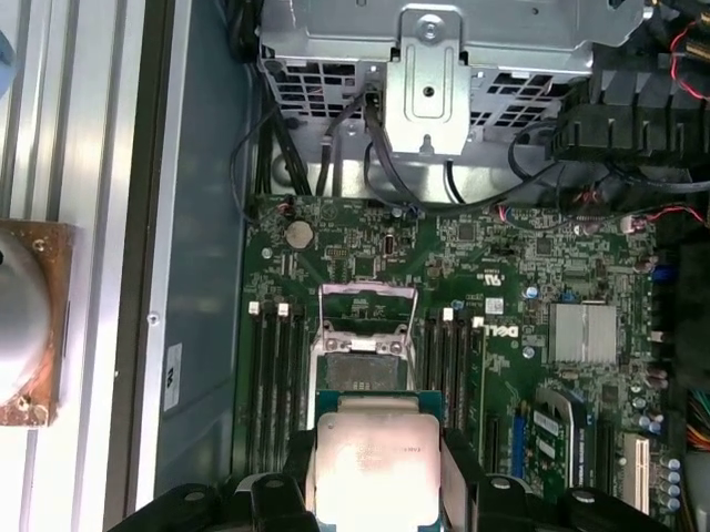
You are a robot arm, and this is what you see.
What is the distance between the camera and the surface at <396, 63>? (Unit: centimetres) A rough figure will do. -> Approximately 25 centimeters.
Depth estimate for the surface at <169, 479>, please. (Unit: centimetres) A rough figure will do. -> Looks like 21 centimeters.
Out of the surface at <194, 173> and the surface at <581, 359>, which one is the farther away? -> The surface at <581, 359> is further.
